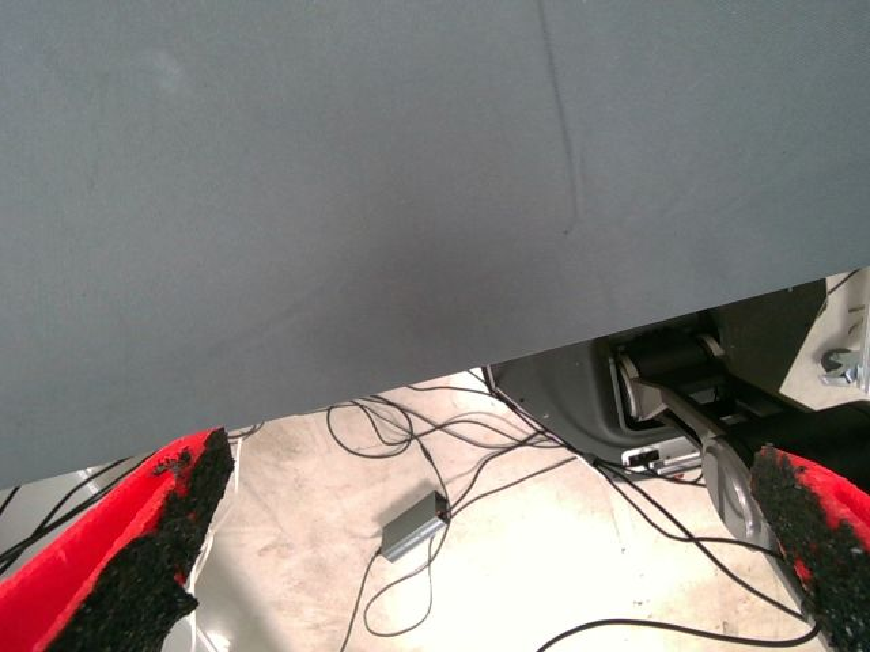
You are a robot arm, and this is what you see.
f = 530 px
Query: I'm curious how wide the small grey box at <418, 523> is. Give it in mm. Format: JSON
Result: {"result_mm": 110}
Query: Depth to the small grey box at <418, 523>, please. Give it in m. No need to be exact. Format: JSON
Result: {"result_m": 1.61}
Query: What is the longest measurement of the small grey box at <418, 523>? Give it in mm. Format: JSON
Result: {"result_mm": 261}
